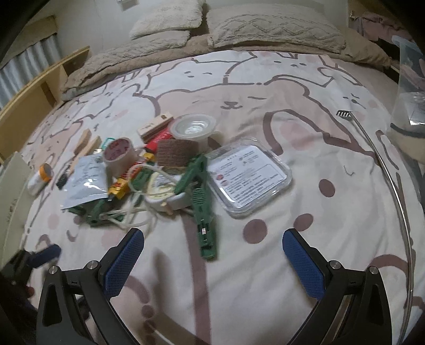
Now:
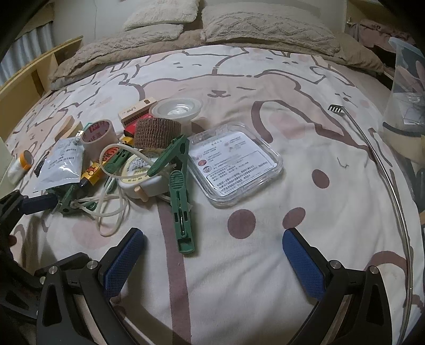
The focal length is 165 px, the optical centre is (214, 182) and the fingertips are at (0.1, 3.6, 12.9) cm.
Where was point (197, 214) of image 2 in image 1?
[217, 225]
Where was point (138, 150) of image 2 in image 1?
[161, 168]
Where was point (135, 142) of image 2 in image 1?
[158, 161]
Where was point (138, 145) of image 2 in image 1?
[161, 164]
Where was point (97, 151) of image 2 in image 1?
[120, 167]
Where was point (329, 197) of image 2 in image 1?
[334, 203]
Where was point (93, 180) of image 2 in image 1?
[120, 195]
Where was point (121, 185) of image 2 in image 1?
[148, 200]
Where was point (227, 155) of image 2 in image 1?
[242, 169]
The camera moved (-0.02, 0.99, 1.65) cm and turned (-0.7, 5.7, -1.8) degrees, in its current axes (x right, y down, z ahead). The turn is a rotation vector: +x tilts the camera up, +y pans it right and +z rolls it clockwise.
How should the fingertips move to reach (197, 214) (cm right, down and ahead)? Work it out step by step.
Match in image 1: (217, 225)
Lens distortion: small
Corrected for the turn = (217, 225) rotated by (0.7, -5.7, 1.8) degrees = (199, 223)
Shift in y = 223 - 214 = 9 px, too small to triangulate
Depth: about 11.4 cm
Right of the camera = (x - centre x) * depth / focal length = (197 - 214) * 11.4 / 165 = -1.2 cm
Down from the camera = (y - centre y) * depth / focal length = (214 - 182) * 11.4 / 165 = 2.2 cm
Offset = (right, down, depth) - fingertips = (-1.2, 2.2, 11.4) - (0.1, 3.6, 12.9) = (-1.3, -1.4, -1.5) cm
Would closing now pinch that exact spot? maybe
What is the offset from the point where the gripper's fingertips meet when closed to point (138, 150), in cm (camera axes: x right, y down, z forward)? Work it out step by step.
Match in image 1: (161, 168)
Lens distortion: too large to triangulate
Depth: about 12.7 cm
Right of the camera: about -6.4 cm
Down from the camera: about -2.7 cm
Offset = (right, down, depth) - fingertips = (-6.4, -2.7, 12.7) - (0.1, 3.6, 12.9) = (-6.5, -6.3, -0.2) cm
Would closing now pinch that exact spot? no
